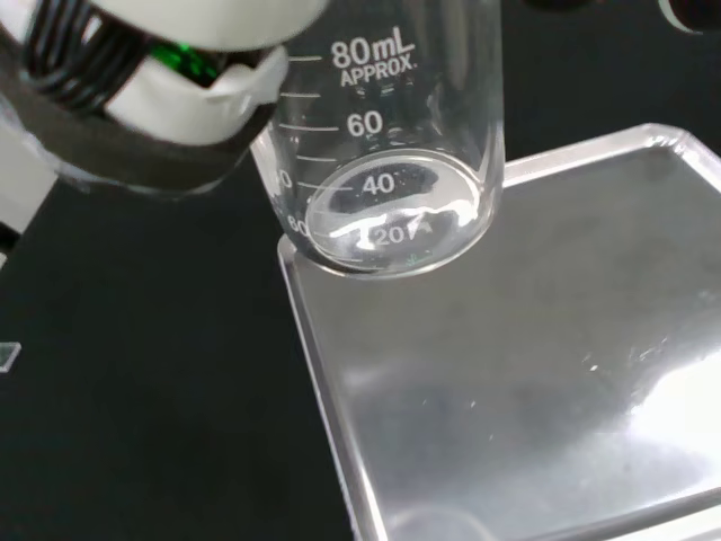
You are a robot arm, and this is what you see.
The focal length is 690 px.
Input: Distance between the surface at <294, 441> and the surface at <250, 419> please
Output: Roughly 0.024 m in a straight line.
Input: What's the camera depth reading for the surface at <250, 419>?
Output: Roughly 0.262 m.
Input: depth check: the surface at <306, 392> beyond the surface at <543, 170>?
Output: Nope.
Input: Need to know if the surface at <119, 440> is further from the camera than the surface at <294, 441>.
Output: Yep.
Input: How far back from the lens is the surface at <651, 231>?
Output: Maybe 0.275 m.
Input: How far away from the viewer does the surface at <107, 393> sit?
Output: Depth: 0.307 m.
